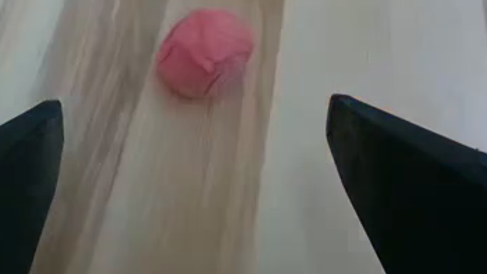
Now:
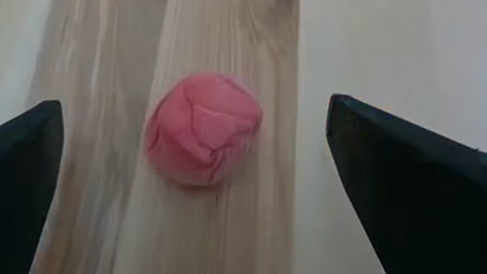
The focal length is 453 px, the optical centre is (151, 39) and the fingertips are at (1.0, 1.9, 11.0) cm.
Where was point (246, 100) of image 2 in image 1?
[244, 30]
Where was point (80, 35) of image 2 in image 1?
out of view
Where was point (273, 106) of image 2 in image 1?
[259, 52]
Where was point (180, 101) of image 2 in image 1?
[194, 24]
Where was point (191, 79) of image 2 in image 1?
[202, 11]
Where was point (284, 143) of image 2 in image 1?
[265, 82]
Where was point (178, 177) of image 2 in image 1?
[181, 87]
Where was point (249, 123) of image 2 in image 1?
[245, 47]
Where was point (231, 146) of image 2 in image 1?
[229, 64]
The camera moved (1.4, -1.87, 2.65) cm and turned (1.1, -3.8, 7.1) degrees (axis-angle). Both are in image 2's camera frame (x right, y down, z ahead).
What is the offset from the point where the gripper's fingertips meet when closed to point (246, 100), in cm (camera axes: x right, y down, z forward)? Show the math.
Match in image 1: (244, 30)
Lens distortion: small
With the camera's turn undone = (244, 30) rotated by (-1.1, 3.8, -7.1) degrees = (274, 25)
Shift in y = 25 - 100 = -75 px
Pixels from centre = 25 - 39 = -14 px
Depth = (focal length × move down - pixels from centre × move ahead) / shift = (453 × (-1.87) - (-14) × 2.65) / (-75) = (-847.11 - (-37.1)) / (-75) = -810.01 / (-75) = 10.8 cm
Right of the camera = (x - centre x) × depth / focal length = (246 - 151) × 10.8 / 453 = 2.3 cm
Down from the camera = (y - centre y) × depth / focal length = (100 - 39) × 10.8 / 453 = 1.5 cm
Offset = (right, down, depth) - fingertips = (2.3, 1.5, 10.8) - (1.0, 1.9, 11.0) = (1.3, -0.4, -0.2) cm
If I closed now, would that point be between the fingertips? yes
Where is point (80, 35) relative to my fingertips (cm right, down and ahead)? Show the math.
Match in image 1: out of view, so can't triangulate
Depth by eye ≈ 14.1 cm
Right of the camera = (x - centre x) × depth / focal length = (80 - 151) × 14.1 / 453 = -2.2 cm
Down from the camera = (y - centre y) × depth / focal length = (35 - 39) × 14.1 / 453 = -0.1 cm
Offset = (right, down, depth) - fingertips = (-2.2, -0.1, 14.1) - (1.0, 1.9, 11.0) = (-3.2, -2.0, 3.1) cm
If I closed now, would that point be between the fingertips? no
